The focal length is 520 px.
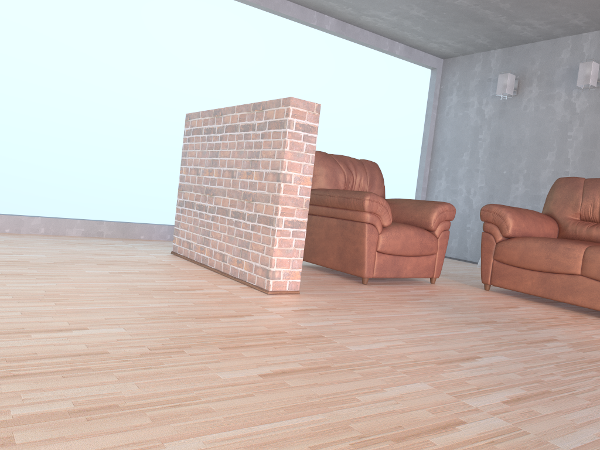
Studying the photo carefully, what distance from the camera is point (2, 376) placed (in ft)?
4.35

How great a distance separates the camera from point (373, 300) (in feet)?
9.71

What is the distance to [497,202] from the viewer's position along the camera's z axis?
583cm

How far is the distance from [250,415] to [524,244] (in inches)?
116

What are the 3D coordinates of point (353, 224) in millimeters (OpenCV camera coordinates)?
(364, -6, 3524)

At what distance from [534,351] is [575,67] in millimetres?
4060

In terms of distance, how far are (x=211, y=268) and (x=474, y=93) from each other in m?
4.27

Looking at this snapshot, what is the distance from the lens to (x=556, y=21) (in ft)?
16.2

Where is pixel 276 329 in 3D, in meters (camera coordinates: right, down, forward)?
(-0.10, 0.42, 2.09)

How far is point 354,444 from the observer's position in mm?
1177

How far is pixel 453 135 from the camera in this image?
20.9 ft

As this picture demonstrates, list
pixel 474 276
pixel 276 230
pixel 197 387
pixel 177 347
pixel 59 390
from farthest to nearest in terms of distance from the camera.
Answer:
1. pixel 474 276
2. pixel 276 230
3. pixel 177 347
4. pixel 197 387
5. pixel 59 390

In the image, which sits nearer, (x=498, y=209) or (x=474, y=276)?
(x=498, y=209)

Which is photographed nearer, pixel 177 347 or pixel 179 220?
pixel 177 347

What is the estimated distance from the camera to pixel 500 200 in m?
5.80

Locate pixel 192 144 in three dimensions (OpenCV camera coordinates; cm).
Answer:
(-78, -58, 375)

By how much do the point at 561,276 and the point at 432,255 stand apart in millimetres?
863

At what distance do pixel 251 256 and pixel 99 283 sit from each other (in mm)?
820

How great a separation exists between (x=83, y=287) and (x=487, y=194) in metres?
4.75

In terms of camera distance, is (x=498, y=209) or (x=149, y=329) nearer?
(x=149, y=329)

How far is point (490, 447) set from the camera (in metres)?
1.24

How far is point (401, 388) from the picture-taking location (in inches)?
62.3

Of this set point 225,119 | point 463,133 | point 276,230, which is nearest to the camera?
point 276,230
